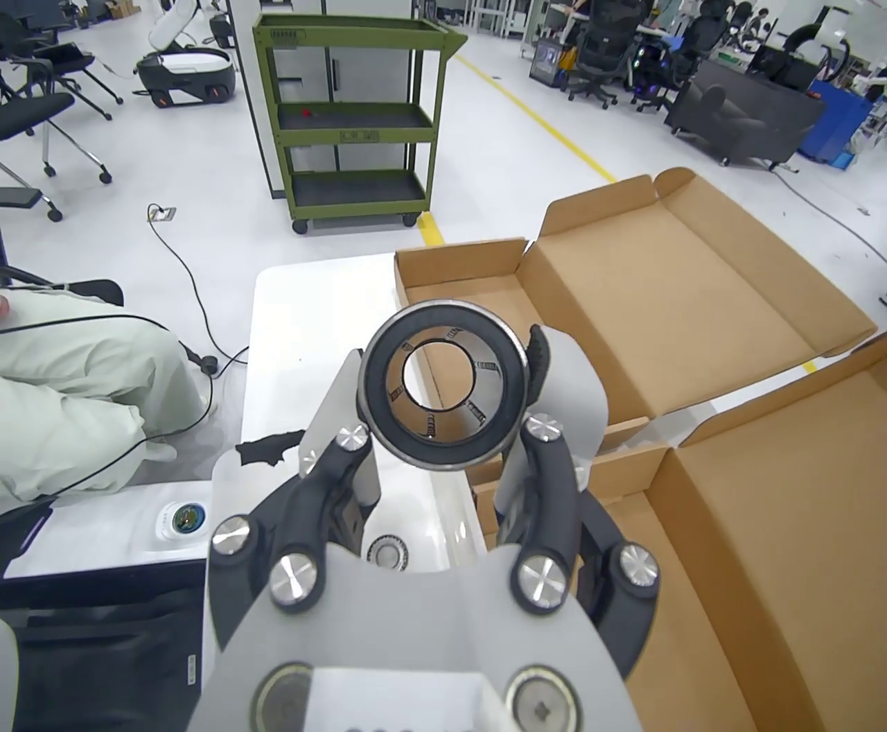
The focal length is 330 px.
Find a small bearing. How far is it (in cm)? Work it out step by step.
Position in the image: (387, 554)
Endpoints: (371, 546), (408, 556)
Apparent size = √((408 - 371)² + (556 - 546)²) = 38 px
Real size ≈ 3.6 cm
Distance from the camera = focal length · real size / apparent size = 330 · 3.6 / 38 = 31.3 cm
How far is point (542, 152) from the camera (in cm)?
213.4
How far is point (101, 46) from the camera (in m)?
2.999
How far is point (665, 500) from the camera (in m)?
0.318
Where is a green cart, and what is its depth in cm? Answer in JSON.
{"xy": [350, 118], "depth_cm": 128.9}
